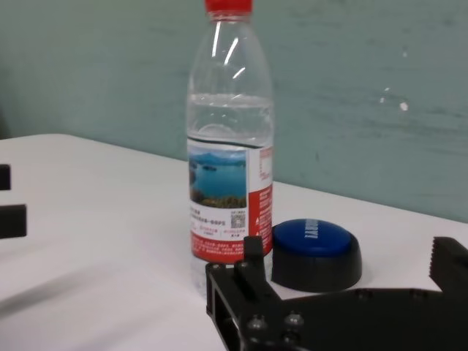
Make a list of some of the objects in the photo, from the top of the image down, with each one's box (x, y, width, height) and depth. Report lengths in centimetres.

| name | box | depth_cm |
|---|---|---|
| clear plastic water bottle | [186, 0, 87, 295] | 28.6 |
| blue and black button | [272, 219, 90, 73] | 34.3 |

